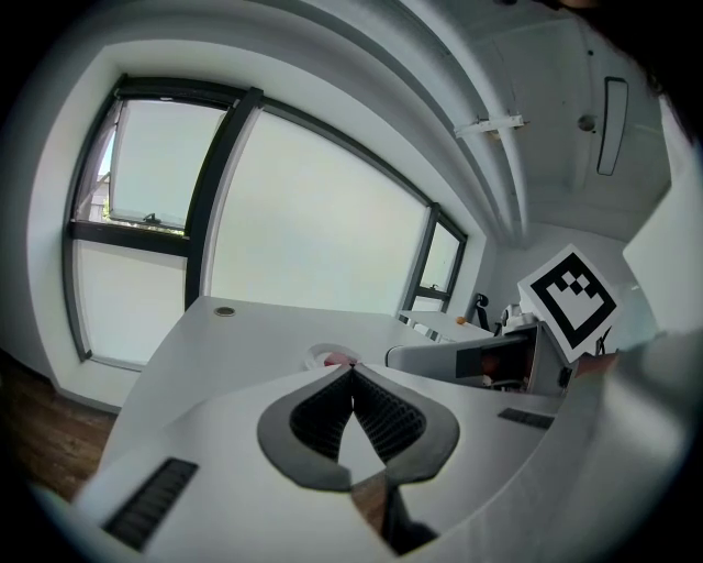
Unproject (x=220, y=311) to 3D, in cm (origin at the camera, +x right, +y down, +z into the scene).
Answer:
(-42.1, 9.6, 44.5)

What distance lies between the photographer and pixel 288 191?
0.874m

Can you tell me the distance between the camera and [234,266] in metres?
0.819

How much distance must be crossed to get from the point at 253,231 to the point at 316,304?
2.054ft

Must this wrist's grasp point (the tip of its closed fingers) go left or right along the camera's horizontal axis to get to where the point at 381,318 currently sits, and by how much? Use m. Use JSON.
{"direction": "right", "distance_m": 0.150}

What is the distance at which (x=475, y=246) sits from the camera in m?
1.847

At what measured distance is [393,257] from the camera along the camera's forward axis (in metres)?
1.440

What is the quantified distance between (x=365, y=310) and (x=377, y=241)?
592 mm

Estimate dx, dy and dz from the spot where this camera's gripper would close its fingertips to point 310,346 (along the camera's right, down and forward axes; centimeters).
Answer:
(-12.1, 12.5, 31.8)

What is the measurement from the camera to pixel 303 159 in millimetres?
862

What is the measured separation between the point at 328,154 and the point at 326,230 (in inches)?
20.27

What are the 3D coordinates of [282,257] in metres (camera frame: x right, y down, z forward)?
(-0.418, -0.145, 0.956)

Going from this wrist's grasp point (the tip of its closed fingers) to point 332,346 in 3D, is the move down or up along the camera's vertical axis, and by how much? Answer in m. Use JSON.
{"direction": "down", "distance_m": 0.127}

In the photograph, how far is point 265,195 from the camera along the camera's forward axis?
81.2 cm

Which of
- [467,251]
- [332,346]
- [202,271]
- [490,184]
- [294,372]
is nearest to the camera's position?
[294,372]

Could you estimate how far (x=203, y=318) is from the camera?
14.78 inches

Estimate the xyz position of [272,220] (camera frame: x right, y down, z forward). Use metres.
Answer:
(-0.455, -0.354, 0.872)

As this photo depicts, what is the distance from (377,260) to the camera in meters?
1.346

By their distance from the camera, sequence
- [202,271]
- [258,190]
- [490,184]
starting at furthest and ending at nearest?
[490,184]
[258,190]
[202,271]

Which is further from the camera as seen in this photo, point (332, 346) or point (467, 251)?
point (467, 251)

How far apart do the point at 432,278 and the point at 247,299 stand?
183.9 cm

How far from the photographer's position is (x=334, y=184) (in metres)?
1.005

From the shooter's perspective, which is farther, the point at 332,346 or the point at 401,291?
the point at 401,291

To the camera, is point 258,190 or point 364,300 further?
point 364,300

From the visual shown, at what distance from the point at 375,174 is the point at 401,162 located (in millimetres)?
233

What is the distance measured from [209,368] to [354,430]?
0.918 feet

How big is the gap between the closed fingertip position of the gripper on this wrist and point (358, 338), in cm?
47.2
